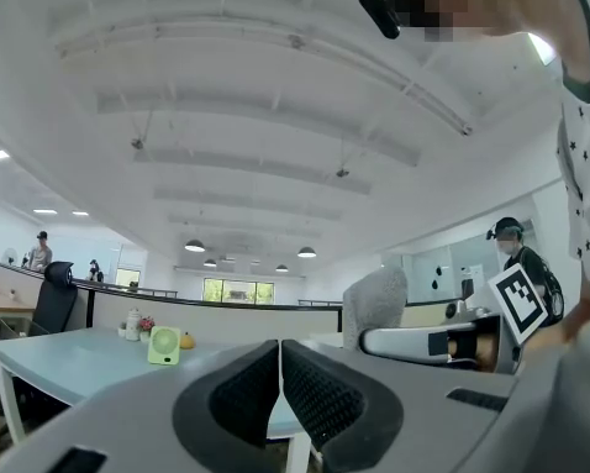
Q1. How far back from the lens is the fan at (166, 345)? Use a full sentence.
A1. In camera coordinates, the fan at (166, 345) has a depth of 0.6 m.

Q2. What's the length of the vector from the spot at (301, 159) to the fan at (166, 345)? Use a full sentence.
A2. The Euclidean distance from the spot at (301, 159) to the fan at (166, 345) measures 3.7 m.

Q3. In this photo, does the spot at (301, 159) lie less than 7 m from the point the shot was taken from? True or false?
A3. True

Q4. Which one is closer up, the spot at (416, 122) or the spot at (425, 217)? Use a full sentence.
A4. Looking at the spot at (416, 122) and the spot at (425, 217), the camera sits closer to the spot at (416, 122).

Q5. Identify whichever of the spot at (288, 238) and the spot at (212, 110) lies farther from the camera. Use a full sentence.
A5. Of the spot at (288, 238) and the spot at (212, 110), the one farther from the camera is the spot at (288, 238).

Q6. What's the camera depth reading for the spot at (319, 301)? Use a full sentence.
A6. The camera is separated from the spot at (319, 301) by 6.4 m.

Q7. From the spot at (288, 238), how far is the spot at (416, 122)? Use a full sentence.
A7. Taking depth into account, the spot at (288, 238) and the spot at (416, 122) are 5.0 m apart.

